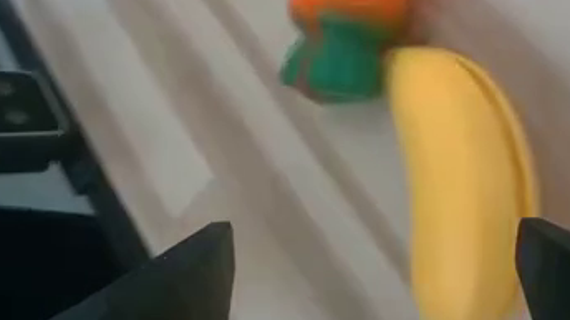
the spot at pixel (78,199) farther than the spot at pixel (421,48) by:
4.7 in.
straight-line distance the spot at pixel (335,178) to the banana at (459,191):
2.5 in.
Distance (the spot at pixel (421,48), the spot at pixel (78,199)):
7.8 in.
the banana at (459,191) camera range:
5.7 in.
deeper of the spot at pixel (144,80) and the spot at pixel (441,15):
The spot at pixel (144,80).
